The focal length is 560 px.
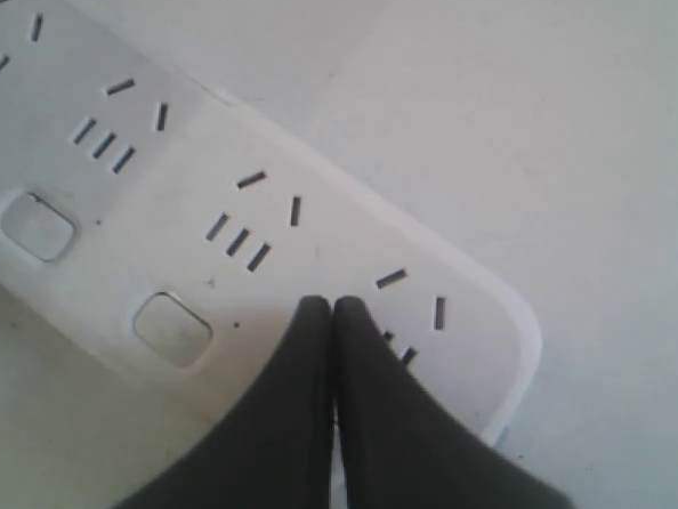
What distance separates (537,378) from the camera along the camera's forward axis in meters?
0.148

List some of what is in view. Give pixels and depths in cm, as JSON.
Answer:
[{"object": "switch", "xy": [171, 329], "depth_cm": 13.5}]

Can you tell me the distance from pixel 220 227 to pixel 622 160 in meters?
0.111

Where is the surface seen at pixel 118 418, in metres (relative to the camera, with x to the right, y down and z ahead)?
(-0.057, 0.042, 0.147)

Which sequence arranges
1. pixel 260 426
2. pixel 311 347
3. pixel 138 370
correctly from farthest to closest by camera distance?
pixel 138 370
pixel 311 347
pixel 260 426

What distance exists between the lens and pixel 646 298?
15.1cm

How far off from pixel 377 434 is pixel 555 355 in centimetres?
8.6

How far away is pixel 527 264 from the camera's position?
0.502 feet

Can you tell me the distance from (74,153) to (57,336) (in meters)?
0.049

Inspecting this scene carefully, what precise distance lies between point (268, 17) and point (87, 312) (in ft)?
0.323

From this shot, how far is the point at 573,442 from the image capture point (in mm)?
145

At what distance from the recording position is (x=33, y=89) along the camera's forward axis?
0.469 ft

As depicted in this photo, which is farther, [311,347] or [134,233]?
[134,233]

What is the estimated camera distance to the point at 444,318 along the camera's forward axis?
0.443 ft

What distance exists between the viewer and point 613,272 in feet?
0.501

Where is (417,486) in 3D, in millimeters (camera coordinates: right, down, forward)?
(9, 27, 68)

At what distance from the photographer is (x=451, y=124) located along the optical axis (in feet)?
0.523

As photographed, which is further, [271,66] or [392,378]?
[271,66]
